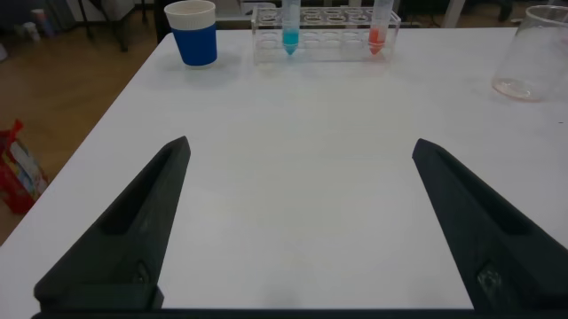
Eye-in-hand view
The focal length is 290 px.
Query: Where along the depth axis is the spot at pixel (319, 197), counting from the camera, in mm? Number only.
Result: 285
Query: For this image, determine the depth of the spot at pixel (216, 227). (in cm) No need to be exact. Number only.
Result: 26
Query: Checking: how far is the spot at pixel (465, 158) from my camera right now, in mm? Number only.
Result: 324
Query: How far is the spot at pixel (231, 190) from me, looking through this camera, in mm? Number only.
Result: 291
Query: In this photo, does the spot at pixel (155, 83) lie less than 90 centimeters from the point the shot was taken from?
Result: yes
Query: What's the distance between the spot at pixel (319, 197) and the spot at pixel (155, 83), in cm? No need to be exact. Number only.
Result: 32
